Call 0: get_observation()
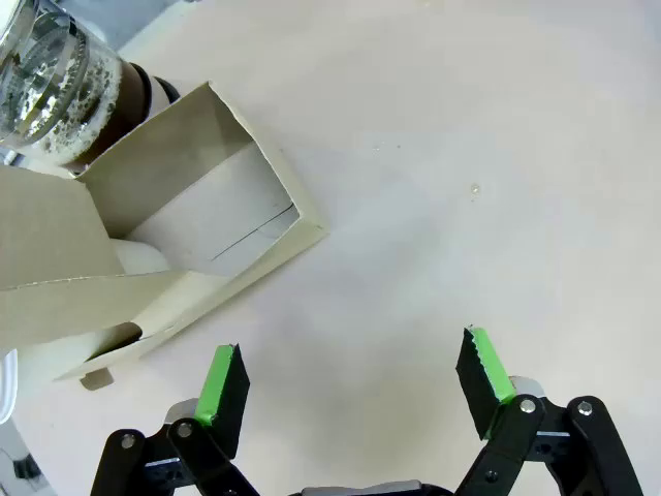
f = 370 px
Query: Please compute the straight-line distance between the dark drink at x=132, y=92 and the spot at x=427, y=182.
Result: The actual distance between the dark drink at x=132, y=92 and the spot at x=427, y=182 is close to 0.21m.
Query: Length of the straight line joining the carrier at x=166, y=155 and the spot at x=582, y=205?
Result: Straight-line distance, the carrier at x=166, y=155 to the spot at x=582, y=205: 0.28m.
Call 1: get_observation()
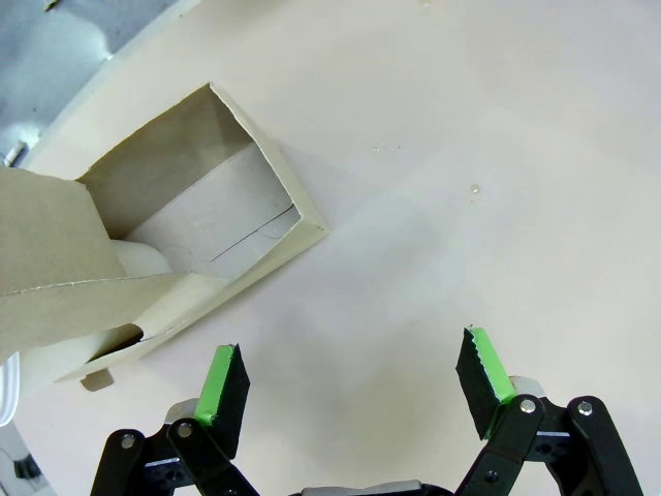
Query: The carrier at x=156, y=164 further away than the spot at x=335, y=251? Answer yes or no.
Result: no
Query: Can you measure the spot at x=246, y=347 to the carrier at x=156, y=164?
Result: The estimated distance from the carrier at x=156, y=164 to the spot at x=246, y=347 is 0.13m.
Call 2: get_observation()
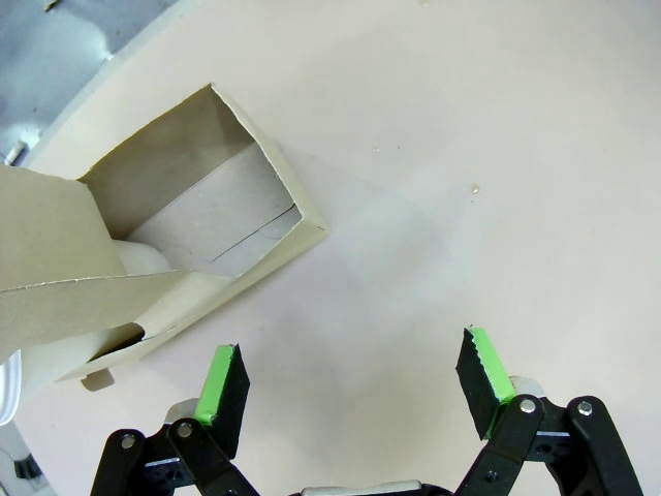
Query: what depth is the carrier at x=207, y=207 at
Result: From the look of it, the carrier at x=207, y=207 is 0.26m from the camera.
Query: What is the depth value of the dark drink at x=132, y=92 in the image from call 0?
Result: Along the camera's viewing axis, the dark drink at x=132, y=92 in the image from call 0 is 0.21m out.
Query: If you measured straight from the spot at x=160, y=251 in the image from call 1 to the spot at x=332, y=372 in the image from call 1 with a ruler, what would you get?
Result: The distance separating the spot at x=160, y=251 in the image from call 1 and the spot at x=332, y=372 in the image from call 1 is roughly 0.15m.
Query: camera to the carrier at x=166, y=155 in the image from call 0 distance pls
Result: The camera's distance to the carrier at x=166, y=155 in the image from call 0 comes out to 0.21m.
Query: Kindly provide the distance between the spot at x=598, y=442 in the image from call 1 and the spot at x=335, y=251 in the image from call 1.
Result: Straight-line distance, the spot at x=598, y=442 in the image from call 1 to the spot at x=335, y=251 in the image from call 1: 0.19m.
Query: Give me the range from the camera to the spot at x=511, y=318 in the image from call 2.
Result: The spot at x=511, y=318 in the image from call 2 is at a depth of 0.22m.
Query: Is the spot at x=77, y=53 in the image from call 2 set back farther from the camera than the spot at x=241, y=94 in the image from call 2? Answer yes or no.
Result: yes
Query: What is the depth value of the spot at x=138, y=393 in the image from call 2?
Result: The range from the camera to the spot at x=138, y=393 in the image from call 2 is 0.26m.
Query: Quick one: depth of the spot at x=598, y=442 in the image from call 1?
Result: The z-distance from the camera to the spot at x=598, y=442 in the image from call 1 is 0.07m.
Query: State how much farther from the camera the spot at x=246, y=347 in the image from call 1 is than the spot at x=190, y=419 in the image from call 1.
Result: From the camera, the spot at x=246, y=347 in the image from call 1 is more distant than the spot at x=190, y=419 in the image from call 1 by 0.16m.
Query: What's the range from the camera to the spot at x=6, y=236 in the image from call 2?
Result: Along the camera's viewing axis, the spot at x=6, y=236 in the image from call 2 is 0.09m out.
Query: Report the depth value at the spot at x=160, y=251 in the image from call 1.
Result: The z-distance from the camera to the spot at x=160, y=251 in the image from call 1 is 0.26m.
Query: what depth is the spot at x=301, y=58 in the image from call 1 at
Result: The depth of the spot at x=301, y=58 in the image from call 1 is 0.25m.
